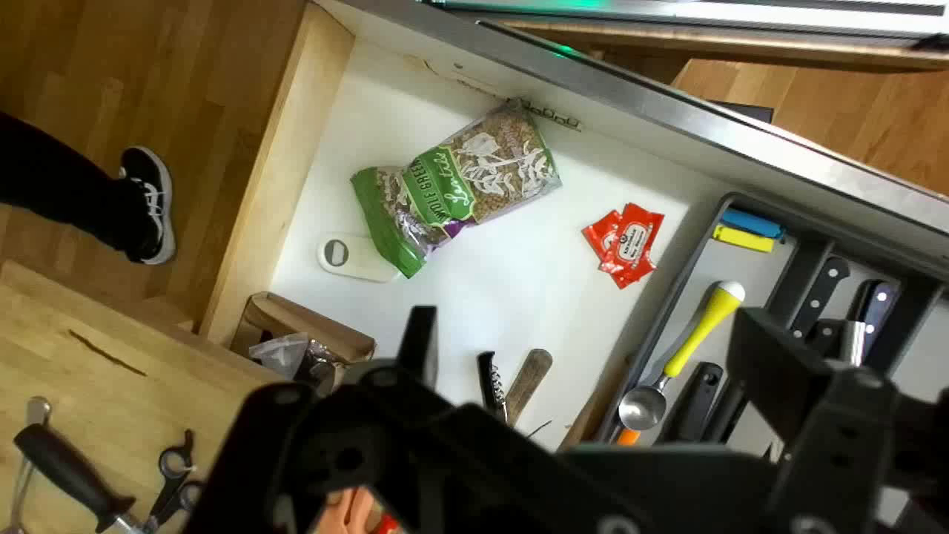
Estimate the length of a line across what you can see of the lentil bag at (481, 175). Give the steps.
Real size ~ 20.6 cm
Edge pixels: (370, 231), (544, 144)
Size in pixels = sqrt((544 - 370)**2 + (231 - 144)**2) = 195 px
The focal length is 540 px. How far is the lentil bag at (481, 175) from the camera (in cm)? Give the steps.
Distance from the camera = focal length * real size / size in pixels = 540 * 20.6 / 195 = 57.0 cm
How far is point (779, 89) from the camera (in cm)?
123.2
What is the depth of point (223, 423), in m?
0.464
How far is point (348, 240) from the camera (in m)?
0.623
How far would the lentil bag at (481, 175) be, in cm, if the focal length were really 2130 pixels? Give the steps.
Distance from the camera = focal length * real size / size in pixels = 2130 * 20.6 / 195 = 225.0 cm
